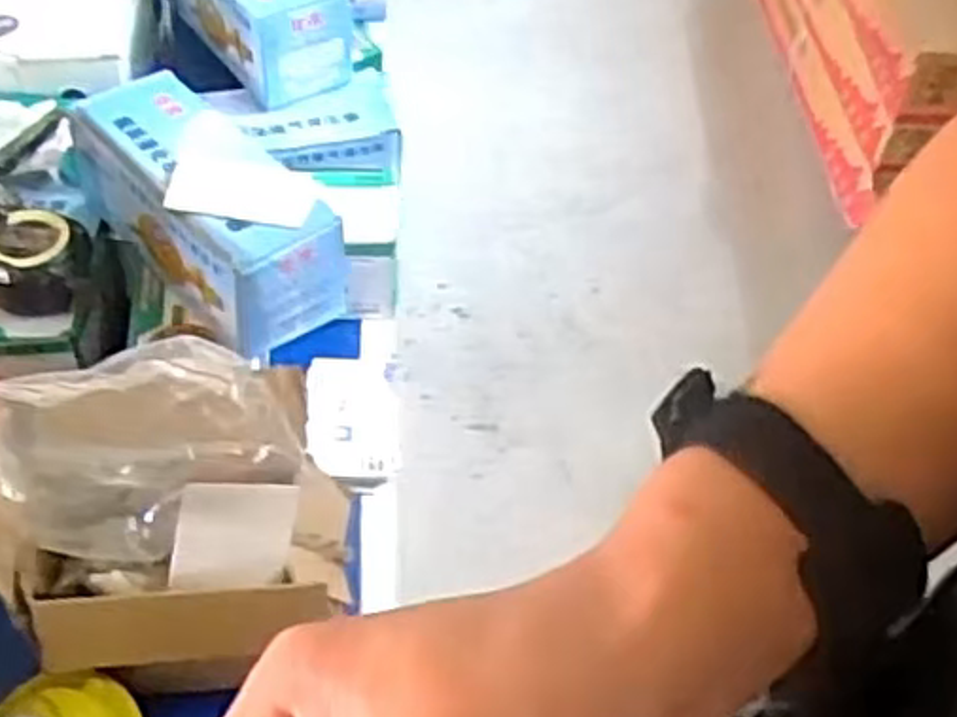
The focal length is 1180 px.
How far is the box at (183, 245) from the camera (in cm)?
71.0
